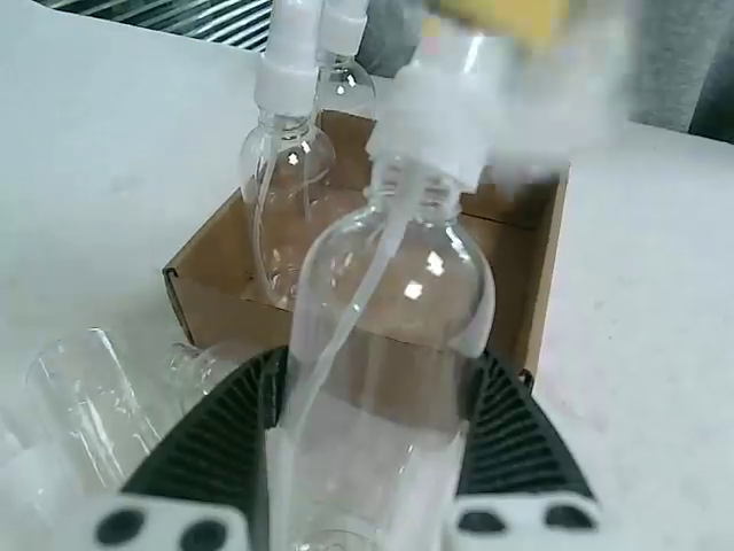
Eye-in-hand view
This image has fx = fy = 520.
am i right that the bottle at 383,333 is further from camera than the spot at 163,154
No.
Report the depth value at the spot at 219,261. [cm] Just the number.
28.7
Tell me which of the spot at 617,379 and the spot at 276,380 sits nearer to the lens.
spot at 276,380
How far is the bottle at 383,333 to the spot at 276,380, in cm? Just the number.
3.0
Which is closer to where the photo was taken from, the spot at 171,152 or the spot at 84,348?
spot at 84,348
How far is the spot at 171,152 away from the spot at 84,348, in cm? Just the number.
22.4
